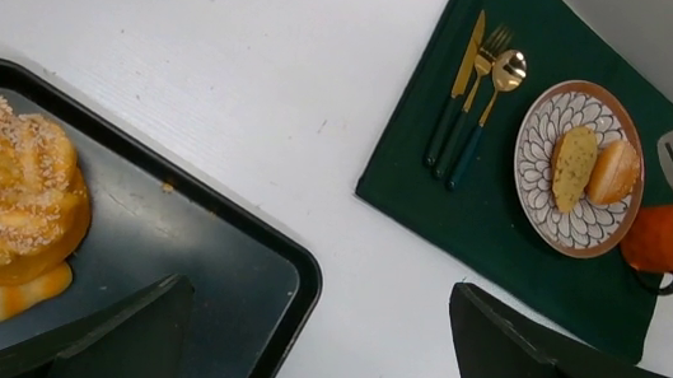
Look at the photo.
### I want a half-size crop that includes the patterned plate seen at (588, 231). Which half do I discard, left or right?
left

### If this photo were printed and then turned round through a half circle, which side would the slice seen at (576, 148) be on, right or left?
left

